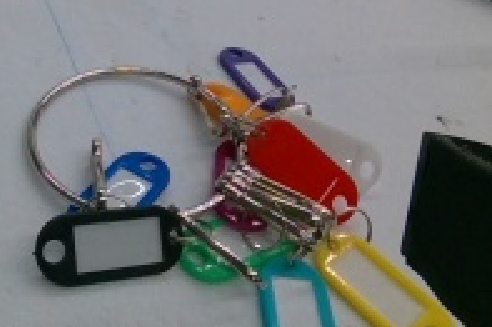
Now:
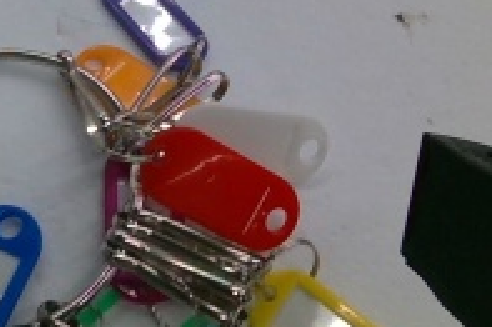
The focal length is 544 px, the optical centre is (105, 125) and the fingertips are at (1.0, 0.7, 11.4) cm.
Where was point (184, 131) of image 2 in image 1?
[281, 121]
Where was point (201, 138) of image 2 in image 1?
[293, 129]
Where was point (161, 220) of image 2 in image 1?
[259, 177]
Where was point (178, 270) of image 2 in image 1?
[272, 201]
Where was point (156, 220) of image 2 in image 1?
[255, 176]
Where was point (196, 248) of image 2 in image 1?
[285, 195]
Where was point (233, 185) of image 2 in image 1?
[314, 168]
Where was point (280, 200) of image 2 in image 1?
[345, 189]
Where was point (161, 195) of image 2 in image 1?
[260, 163]
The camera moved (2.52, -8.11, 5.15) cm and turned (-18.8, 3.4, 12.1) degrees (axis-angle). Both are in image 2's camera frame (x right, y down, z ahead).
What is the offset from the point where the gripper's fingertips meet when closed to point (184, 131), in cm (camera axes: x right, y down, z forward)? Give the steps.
In image 1: (281, 121)
Lens distortion: small
Without the rotation = (281, 121) rotated by (18.8, -3.4, -12.1) degrees = (232, -98)
Parallax in y = -98 − 131 = -229 px
Pixels from centre = -98 − 125 = -223 px
Depth = (focal length × move down − pixels from centre × move ahead) / parallax = (544 × (-8.11) − (-223) × 5.15) / (-229) = (-4411.84 − (-1148.45)) / (-229) = -3263.39 / (-229) = 14.3 cm
Right of the camera = (x − centre x) × depth / focal length = (184 − 105) × 14.3 / 544 = 2.1 cm
Down from the camera = (y − centre y) × depth / focal length = (131 − 125) × 14.3 / 544 = 0.2 cm
From the fingertips = (right, down, depth) − fingertips = (2.1, 0.2, 14.3) − (1.0, 0.7, 11.4) = (1.1, -0.5, 2.9) cm
Between the fingers? no
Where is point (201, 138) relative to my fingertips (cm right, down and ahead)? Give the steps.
In image 1: (293, 129)
Lens distortion: small
Without the rotation = (293, 129) rotated by (18.8, -3.4, -12.1) degrees = (245, -92)
Parallax in y = -92 − 138 = -230 px
Pixels from centre = -92 − 125 = -217 px
Depth = (focal length × move down − pixels from centre × move ahead) / parallax = (544 × (-8.11) − (-217) × 5.15) / (-230) = (-4411.84 − (-1117.55)) / (-230) = -3294.29 / (-230) = 14.3 cm
Right of the camera = (x − centre x) × depth / focal length = (201 − 105) × 14.3 / 544 = 2.5 cm
Down from the camera = (y − centre y) × depth / focal length = (138 − 125) × 14.3 / 544 = 0.3 cm
From the fingertips = (right, down, depth) − fingertips = (2.5, 0.3, 14.3) − (1.0, 0.7, 11.4) = (1.5, -0.4, 2.9) cm
Between the fingers? no
